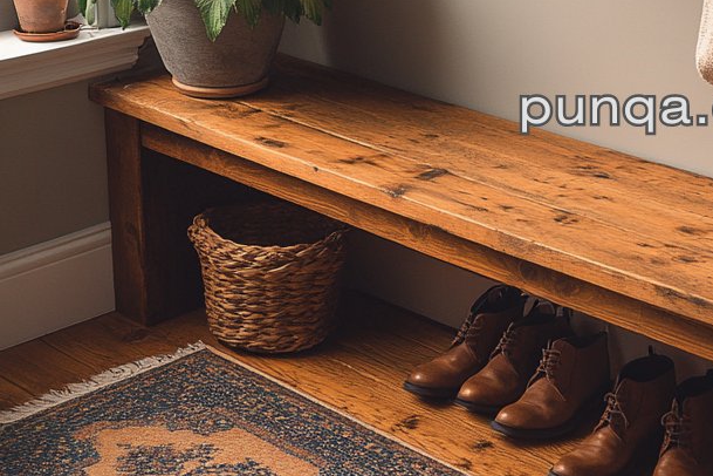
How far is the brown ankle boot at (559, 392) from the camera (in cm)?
282.4
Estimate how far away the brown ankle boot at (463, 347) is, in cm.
300.0
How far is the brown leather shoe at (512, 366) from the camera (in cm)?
292.0
